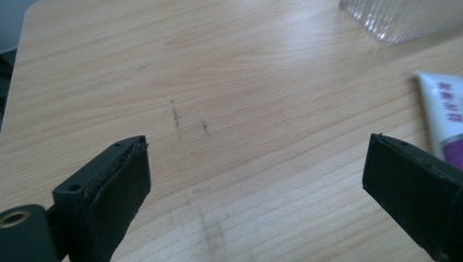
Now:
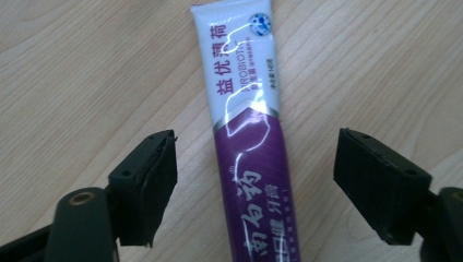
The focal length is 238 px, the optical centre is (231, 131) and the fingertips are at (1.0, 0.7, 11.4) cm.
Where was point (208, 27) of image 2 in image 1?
[434, 83]
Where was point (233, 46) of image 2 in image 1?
[457, 97]
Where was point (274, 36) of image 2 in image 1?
out of view
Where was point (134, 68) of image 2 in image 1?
[354, 92]
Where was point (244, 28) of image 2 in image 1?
out of view
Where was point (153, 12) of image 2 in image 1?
[375, 67]
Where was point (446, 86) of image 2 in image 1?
out of view
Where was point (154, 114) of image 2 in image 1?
[366, 124]
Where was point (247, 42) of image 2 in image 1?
out of view
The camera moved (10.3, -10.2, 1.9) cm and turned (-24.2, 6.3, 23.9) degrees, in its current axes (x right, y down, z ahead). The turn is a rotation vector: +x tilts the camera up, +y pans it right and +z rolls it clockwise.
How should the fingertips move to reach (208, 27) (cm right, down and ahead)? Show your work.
In image 1: (434, 83)
Lens distortion: small
Corrected for the turn = (434, 83) rotated by (24.2, -6.3, -23.9) degrees = (377, -123)
Shift in x = 377 - 208 = 169 px
Pixels from centre = 377 - 231 = 146 px
Depth = (focal length * move right - pixels from centre * move ahead) / shift = (238 * 10.3 - 146 * 1.9) / 169 = (2451.4 - 277.4) / 169 = 2174 / 169 = 12.9 cm
Right of the camera = (x - centre x) * depth / focal length = (208 - 231) * 12.9 / 238 = -1.2 cm
Down from the camera = (y - centre y) * depth / focal length = (27 - 131) * 12.9 / 238 = -5.6 cm
Offset = (right, down, depth) - fingertips = (-1.2, -5.6, 12.9) - (1.0, 0.7, 11.4) = (-2.2, -6.3, 1.5) cm
Between the fingers? no
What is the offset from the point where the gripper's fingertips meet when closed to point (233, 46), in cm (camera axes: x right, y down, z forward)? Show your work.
In image 1: (457, 97)
Lens distortion: small
Corrected for the turn = (457, 97) rotated by (24.2, -6.3, -23.9) degrees = (402, -113)
Shift in x = 402 - 233 = 169 px
Pixels from centre = 402 - 231 = 171 px
Depth = (focal length * move right - pixels from centre * move ahead) / shift = (238 * 10.3 - 171 * 1.9) / 169 = (2451.4 - 324.9) / 169 = 2126.5 / 169 = 12.6 cm
Right of the camera = (x - centre x) * depth / focal length = (233 - 231) * 12.6 / 238 = 0.1 cm
Down from the camera = (y - centre y) * depth / focal length = (46 - 131) * 12.6 / 238 = -4.5 cm
Offset = (right, down, depth) - fingertips = (0.1, -4.5, 12.6) - (1.0, 0.7, 11.4) = (-0.9, -5.2, 1.2) cm
Between the fingers? no
